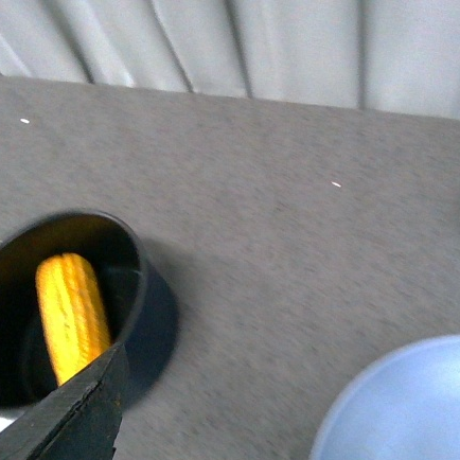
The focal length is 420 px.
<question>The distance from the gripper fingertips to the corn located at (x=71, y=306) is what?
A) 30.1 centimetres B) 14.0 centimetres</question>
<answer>A</answer>
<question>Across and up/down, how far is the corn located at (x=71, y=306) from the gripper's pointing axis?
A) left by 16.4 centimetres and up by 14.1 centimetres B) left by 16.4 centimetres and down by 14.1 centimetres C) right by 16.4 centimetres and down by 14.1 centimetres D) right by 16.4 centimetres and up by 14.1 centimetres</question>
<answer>B</answer>
